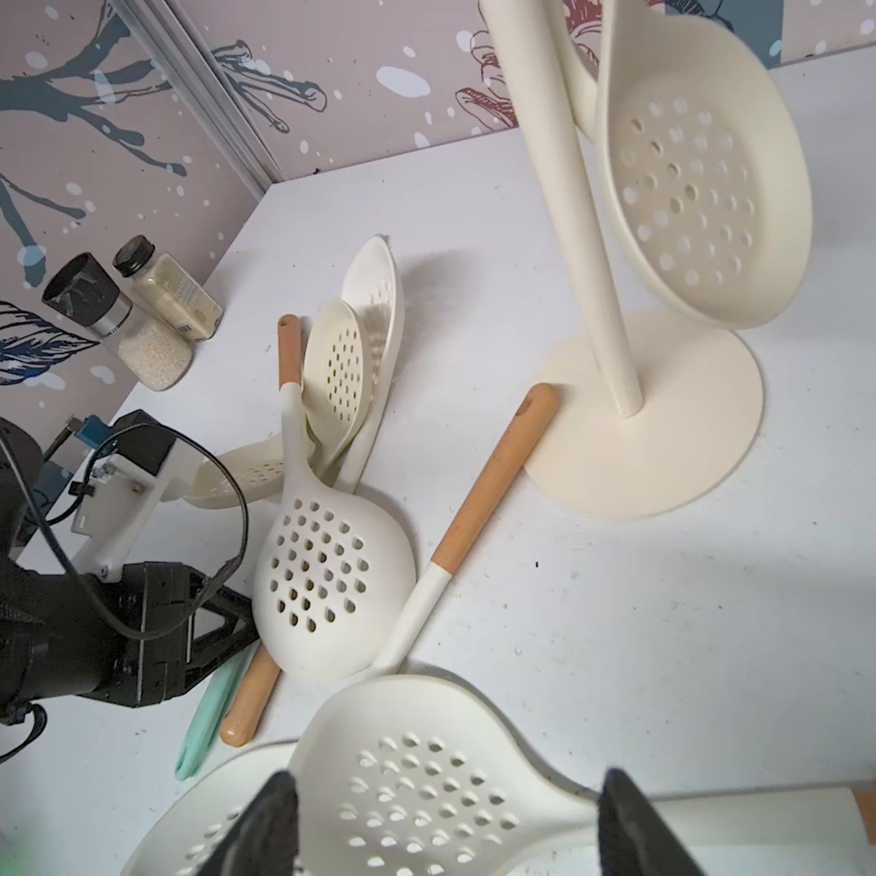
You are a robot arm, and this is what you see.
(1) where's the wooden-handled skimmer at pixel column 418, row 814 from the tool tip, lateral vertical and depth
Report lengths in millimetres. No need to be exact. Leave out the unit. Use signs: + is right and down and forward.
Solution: [-11, 153, 100]
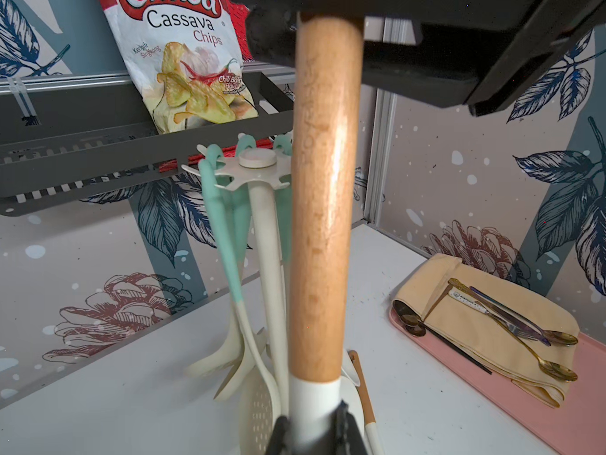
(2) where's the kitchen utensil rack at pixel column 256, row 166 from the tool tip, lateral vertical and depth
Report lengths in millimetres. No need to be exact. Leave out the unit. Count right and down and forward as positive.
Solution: [-37, -48, 144]
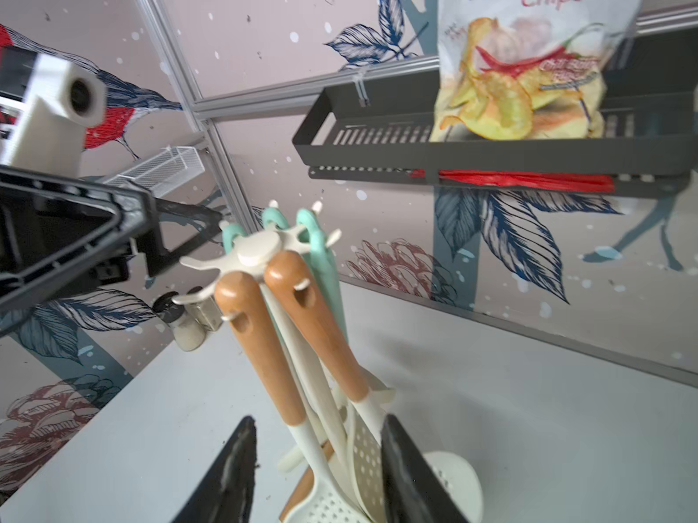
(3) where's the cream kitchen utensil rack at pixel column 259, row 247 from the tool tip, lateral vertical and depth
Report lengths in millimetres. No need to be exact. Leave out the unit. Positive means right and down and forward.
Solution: [-33, -17, 95]
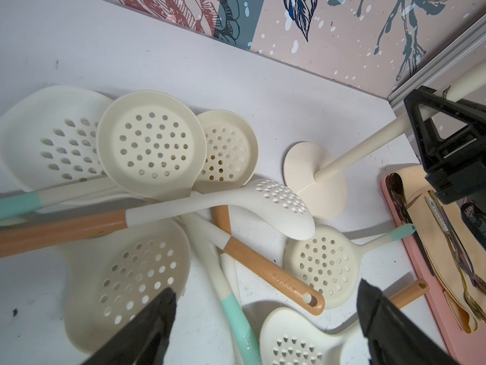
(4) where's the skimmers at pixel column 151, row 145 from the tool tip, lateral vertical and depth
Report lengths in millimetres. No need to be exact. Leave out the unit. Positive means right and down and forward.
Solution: [-125, -18, 149]
